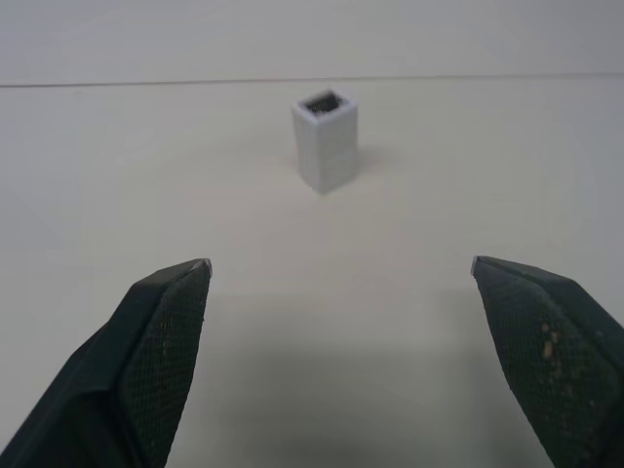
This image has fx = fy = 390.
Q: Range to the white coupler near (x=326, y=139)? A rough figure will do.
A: 148 millimetres
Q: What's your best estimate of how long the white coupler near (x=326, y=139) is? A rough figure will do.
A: 41 millimetres
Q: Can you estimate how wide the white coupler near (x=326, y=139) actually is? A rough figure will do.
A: 26 millimetres
